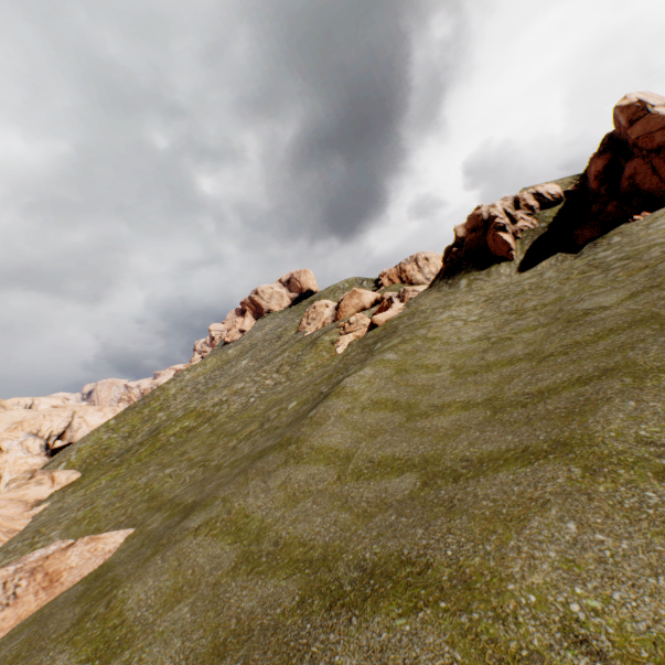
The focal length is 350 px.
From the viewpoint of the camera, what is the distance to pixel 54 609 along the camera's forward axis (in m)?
10.3

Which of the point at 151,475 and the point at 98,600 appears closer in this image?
the point at 98,600

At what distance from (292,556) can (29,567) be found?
1335 cm

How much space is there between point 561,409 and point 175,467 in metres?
25.0

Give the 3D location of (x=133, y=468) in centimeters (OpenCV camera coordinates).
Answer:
(-2036, 1395, 3588)

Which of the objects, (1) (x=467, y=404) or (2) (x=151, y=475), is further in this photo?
(2) (x=151, y=475)

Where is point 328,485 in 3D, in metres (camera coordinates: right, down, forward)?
(-0.12, 4.01, 9.19)

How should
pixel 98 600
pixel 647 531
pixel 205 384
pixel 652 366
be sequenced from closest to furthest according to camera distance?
pixel 647 531 → pixel 652 366 → pixel 98 600 → pixel 205 384

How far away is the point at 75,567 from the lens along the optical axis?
13.1 meters

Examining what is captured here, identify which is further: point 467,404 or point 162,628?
point 467,404

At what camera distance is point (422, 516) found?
19.0ft

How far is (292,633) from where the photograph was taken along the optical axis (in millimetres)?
4479

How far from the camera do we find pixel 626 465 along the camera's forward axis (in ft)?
15.0

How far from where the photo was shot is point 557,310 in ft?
49.1

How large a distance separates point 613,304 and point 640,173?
54.3 ft

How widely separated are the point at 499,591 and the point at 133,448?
5366 centimetres

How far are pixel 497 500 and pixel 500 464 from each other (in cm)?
122

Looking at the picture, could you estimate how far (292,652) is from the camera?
4.11 meters

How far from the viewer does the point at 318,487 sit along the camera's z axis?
30.7 ft

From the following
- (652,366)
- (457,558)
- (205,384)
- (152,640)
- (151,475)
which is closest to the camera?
(457,558)

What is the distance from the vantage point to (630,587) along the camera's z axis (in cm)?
319

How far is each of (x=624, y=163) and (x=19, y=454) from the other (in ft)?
306

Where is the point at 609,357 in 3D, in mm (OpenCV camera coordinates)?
(6479, 606, 8339)
